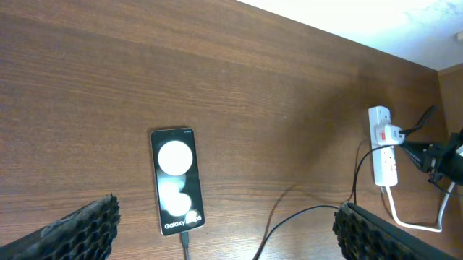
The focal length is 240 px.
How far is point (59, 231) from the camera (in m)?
0.066
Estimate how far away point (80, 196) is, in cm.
32.8
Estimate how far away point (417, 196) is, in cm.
67.2
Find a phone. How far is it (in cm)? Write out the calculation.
Pixel: (172, 141)
Edges: (171, 129), (183, 230)
Size in pixels = √((183 - 171)² + (230 - 129)²) = 102 px
True size ≈ 16.5 cm
Depth = focal length · true size / size in pixels = 240 · 16.5 / 102 = 38.8 cm
